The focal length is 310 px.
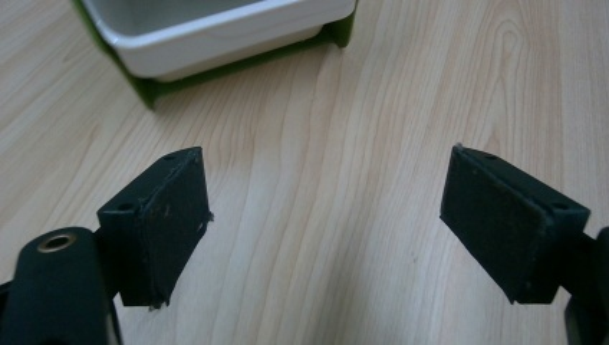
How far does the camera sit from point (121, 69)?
0.183 meters

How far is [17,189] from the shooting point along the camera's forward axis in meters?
0.177

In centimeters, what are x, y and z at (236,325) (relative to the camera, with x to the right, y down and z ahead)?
(-3.1, 6.9, 14.1)

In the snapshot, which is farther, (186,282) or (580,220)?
(186,282)

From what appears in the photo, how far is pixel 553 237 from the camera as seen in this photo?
6.6 cm

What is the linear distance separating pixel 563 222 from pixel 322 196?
0.381 feet

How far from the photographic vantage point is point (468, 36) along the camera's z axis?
23.4 centimetres

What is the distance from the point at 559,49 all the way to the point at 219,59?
0.244 metres

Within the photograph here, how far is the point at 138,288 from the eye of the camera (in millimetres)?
71

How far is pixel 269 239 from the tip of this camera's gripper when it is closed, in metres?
0.065

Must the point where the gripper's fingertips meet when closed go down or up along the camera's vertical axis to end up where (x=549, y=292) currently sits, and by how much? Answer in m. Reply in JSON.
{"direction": "down", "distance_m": 0.025}

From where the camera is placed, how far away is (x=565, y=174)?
0.177 metres

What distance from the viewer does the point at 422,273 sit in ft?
0.496

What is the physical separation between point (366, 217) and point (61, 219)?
0.165m

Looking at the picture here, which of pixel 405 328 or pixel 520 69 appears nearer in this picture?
pixel 405 328

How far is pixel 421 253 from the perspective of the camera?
156 millimetres

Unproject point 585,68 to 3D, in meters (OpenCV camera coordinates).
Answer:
(0.196, -0.073, 0.217)

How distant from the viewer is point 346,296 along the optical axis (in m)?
0.146

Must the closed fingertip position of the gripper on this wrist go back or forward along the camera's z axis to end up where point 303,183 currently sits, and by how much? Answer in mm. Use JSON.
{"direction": "forward", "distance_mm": 64}

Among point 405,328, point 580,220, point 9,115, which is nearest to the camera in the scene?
point 580,220

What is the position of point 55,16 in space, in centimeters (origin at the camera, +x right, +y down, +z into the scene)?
(-20.5, -12.8, 25.4)

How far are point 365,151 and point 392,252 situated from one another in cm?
6.1

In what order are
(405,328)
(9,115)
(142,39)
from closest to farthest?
1. (405,328)
2. (142,39)
3. (9,115)

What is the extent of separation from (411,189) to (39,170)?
217 millimetres

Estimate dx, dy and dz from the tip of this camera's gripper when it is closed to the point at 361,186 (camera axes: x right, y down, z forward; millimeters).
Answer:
(22, 6, 63)

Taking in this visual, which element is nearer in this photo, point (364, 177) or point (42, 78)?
point (364, 177)

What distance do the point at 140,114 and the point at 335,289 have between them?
0.534ft
